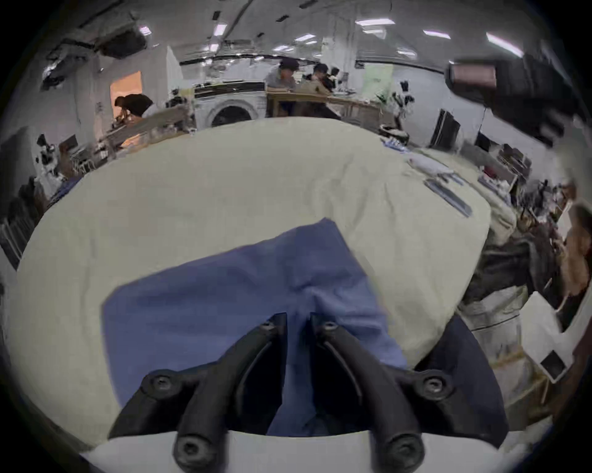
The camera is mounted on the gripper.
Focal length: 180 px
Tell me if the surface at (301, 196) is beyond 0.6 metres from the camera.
no
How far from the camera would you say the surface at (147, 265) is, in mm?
161 millimetres
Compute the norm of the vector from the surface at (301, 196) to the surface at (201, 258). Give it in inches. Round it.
7 inches
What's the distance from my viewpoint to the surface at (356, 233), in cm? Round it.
22 centimetres
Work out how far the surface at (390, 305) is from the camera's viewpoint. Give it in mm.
157 millimetres
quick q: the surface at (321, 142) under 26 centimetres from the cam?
no
